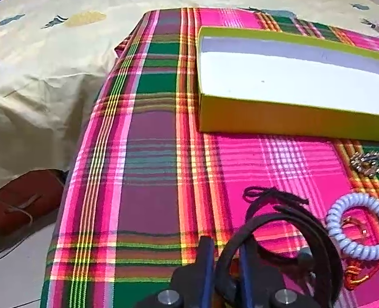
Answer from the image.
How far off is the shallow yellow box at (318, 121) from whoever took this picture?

19.6 cm

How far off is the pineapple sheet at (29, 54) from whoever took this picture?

46.5 cm

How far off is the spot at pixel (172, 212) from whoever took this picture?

16.2 cm

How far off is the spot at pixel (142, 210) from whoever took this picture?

16.2 cm

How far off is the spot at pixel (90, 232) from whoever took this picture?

15.0 cm

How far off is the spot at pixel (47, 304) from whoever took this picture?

11.6 cm

